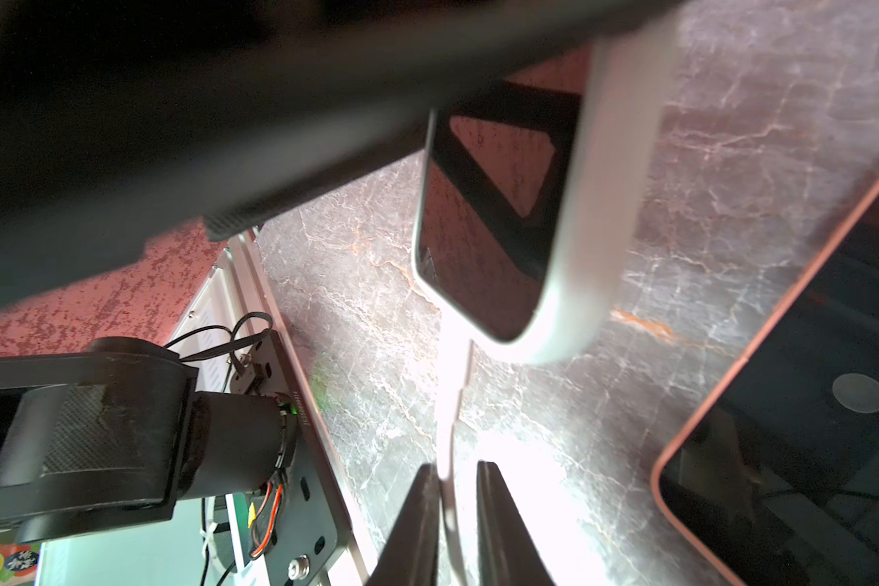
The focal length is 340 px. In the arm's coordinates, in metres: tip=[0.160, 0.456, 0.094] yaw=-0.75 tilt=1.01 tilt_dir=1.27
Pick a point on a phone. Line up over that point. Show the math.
Phone: pixel (795, 473)
Spot straight below the gripper: (553, 469)
Gap right in the image ≈ 0.083 m
Gap up in the image ≈ 0.002 m
Image right, in the arm's axes = (cos(yaw), sin(yaw)) = (cos(-0.75), sin(-0.75)) = (0.732, -0.682)
Image up, in the arm's axes = (-sin(yaw), cos(yaw)) = (0.682, 0.732)
Move = gap right × image right + gap up × image up = 0.083 × (0.732, -0.682) + 0.002 × (0.682, 0.732) = (0.062, -0.055) m
Goal = tip + move = (0.160, 0.456) + (0.062, -0.055) = (0.222, 0.401) m
Length of the move = √(0.062² + (-0.055)²) = 0.083 m
Lined up before moving (within 0.02 m)? 0.083 ≥ 0.02, so no
